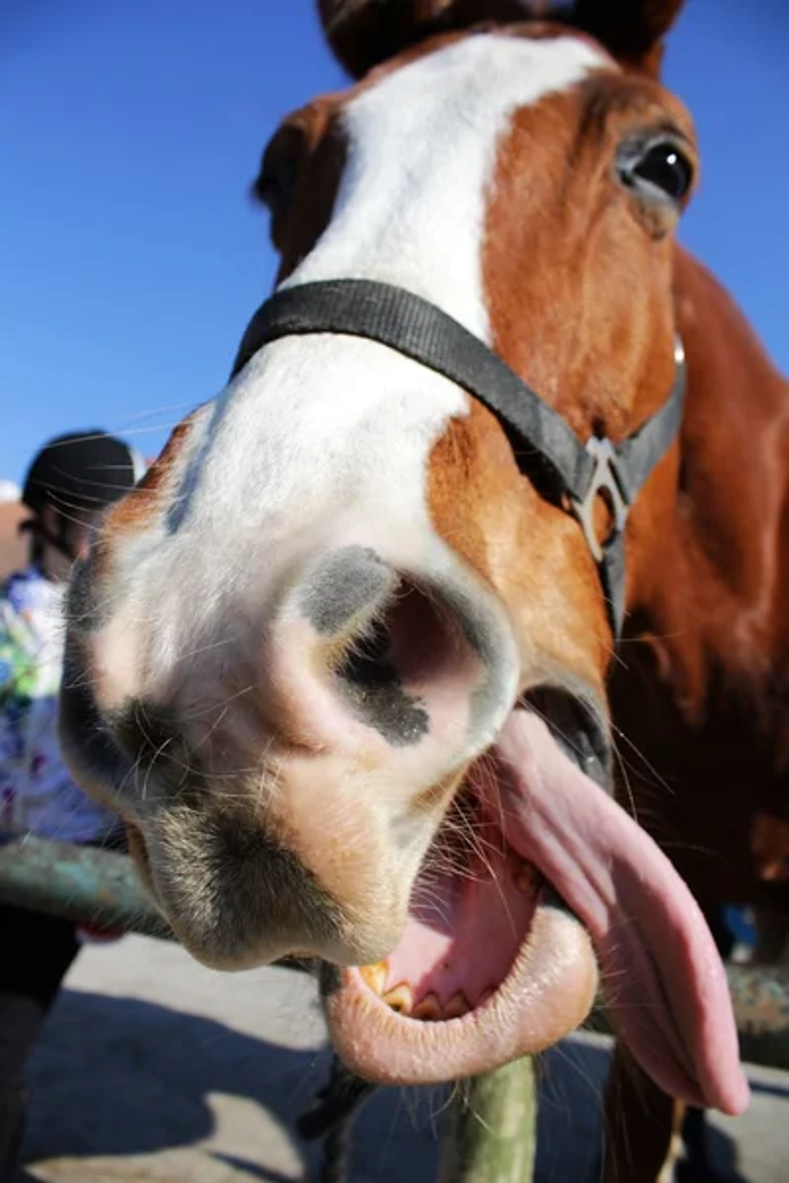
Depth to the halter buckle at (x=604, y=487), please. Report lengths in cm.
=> 69.2 centimetres.
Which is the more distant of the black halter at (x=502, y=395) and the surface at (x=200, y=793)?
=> The black halter at (x=502, y=395).
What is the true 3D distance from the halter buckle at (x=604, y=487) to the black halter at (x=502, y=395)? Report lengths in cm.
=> 12.1 centimetres.
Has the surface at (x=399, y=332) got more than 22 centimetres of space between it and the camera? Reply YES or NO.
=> YES.
